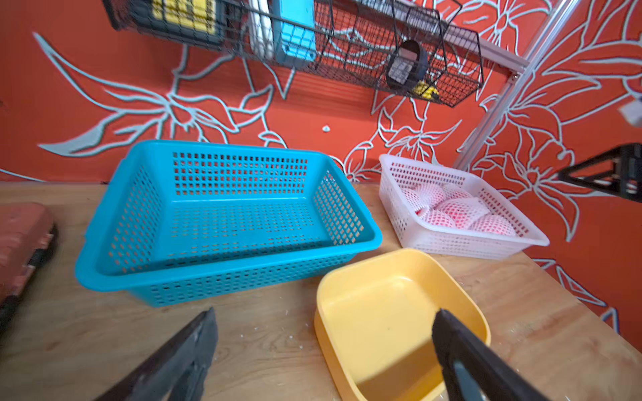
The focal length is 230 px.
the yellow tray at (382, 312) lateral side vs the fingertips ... Right.
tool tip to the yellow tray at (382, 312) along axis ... 179 millimetres.
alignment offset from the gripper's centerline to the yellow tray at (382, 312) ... Right: 92 millimetres, down: 235 millimetres.
